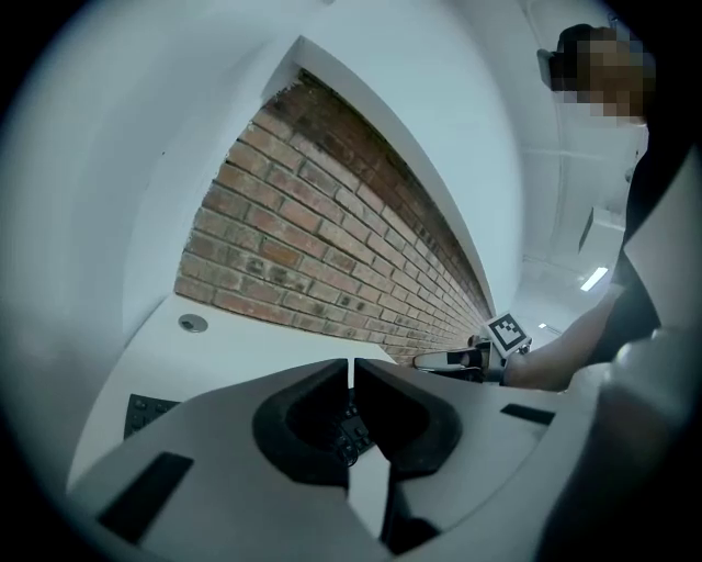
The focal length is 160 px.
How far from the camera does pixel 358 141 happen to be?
44.5 centimetres

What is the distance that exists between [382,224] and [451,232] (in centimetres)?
55.3

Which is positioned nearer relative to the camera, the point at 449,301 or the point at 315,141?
the point at 315,141

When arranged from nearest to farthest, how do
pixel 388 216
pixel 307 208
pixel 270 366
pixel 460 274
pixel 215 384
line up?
pixel 215 384 < pixel 270 366 < pixel 307 208 < pixel 388 216 < pixel 460 274

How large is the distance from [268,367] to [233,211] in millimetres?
386

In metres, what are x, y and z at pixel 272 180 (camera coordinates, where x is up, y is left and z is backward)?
(0.263, 0.209, -0.371)

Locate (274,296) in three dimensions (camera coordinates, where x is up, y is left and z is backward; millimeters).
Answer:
(-48, 235, -473)

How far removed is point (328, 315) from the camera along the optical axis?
23.60 inches

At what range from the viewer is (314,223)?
18.49 inches

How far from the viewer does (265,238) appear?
16.20 inches

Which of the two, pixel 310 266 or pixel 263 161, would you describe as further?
pixel 310 266

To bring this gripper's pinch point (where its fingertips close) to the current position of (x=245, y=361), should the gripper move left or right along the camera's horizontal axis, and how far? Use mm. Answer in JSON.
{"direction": "left", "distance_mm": 239}

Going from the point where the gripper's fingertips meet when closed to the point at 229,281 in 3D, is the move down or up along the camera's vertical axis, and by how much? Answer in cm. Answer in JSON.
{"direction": "up", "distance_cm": 5.2}

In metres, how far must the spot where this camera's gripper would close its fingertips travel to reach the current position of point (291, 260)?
0.42

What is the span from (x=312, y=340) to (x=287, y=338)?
0.09m

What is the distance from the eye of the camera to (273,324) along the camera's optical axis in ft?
1.62

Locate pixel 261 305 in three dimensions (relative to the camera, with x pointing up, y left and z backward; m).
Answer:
(-0.074, 0.272, -0.458)

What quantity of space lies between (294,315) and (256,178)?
1.380 ft

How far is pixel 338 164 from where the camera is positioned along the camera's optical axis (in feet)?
1.46

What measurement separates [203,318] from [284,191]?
389 mm

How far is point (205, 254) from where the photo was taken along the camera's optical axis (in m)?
0.34

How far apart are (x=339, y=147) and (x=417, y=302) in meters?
0.82

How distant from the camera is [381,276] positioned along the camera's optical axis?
68.0 centimetres

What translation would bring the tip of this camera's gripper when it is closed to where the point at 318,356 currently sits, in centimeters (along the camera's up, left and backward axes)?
(-17.7, 11.1, -36.6)

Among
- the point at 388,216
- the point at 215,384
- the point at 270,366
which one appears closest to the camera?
the point at 215,384

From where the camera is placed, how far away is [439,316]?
44.43 inches
